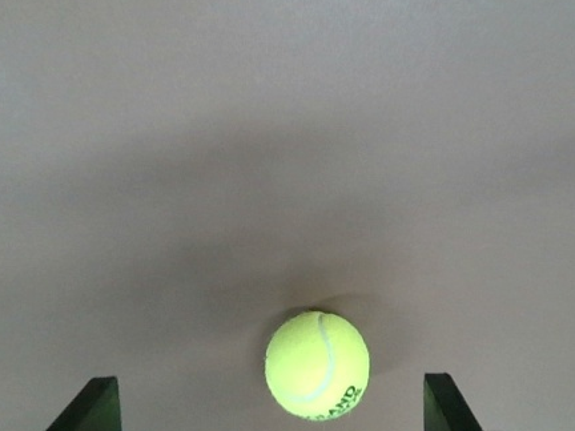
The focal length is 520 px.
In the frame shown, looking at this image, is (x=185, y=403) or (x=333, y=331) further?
(x=185, y=403)

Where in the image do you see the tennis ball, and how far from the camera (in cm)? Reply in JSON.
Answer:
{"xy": [317, 362], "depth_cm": 30.8}

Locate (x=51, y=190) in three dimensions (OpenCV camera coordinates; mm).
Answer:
(-152, -16, 336)

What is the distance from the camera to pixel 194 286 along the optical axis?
1.162ft

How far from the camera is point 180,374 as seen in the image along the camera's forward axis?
0.376 meters

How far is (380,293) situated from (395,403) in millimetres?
90

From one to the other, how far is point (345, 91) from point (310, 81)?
0.071 feet

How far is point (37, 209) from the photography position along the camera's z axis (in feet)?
1.117

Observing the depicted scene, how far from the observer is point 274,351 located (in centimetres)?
32.5

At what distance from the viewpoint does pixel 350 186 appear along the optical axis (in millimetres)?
328

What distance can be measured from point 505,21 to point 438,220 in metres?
0.127

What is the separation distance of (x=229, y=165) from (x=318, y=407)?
15.8cm

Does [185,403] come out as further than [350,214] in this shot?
Yes

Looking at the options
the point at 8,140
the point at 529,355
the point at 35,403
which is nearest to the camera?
the point at 8,140

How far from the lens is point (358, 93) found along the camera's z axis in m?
0.310

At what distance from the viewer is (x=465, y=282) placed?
346mm

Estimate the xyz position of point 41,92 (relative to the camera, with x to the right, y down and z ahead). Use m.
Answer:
(-0.151, -0.076, 0.317)

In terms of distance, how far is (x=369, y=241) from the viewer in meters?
0.340
